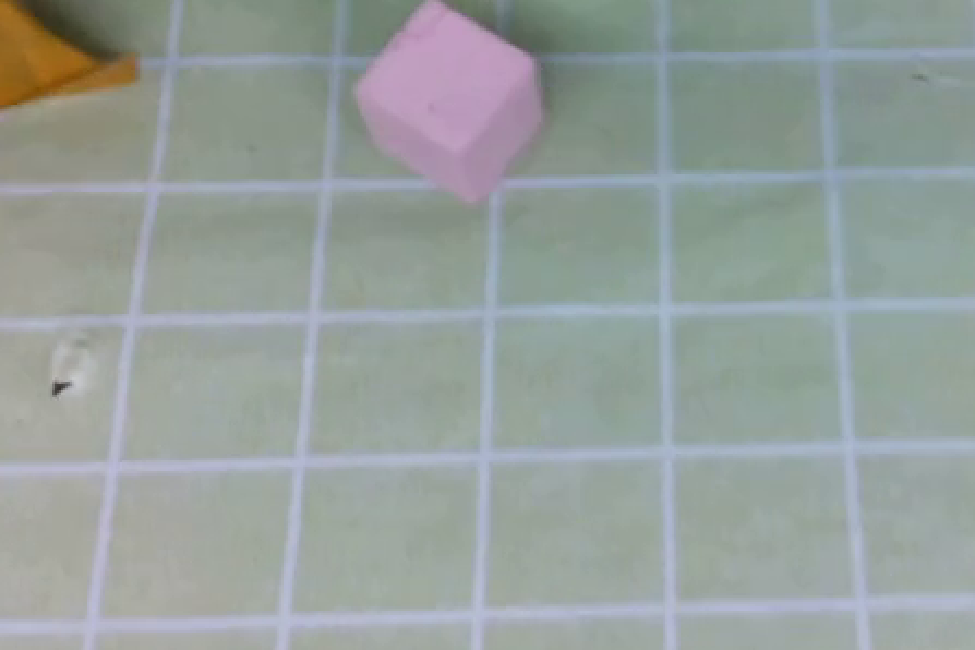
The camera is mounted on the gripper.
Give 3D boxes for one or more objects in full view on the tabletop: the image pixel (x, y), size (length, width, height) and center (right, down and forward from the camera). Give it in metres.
pink cube: [448, 99], [0.040, 0.038, 0.036], [-0.008, -0.059, 0.372] m

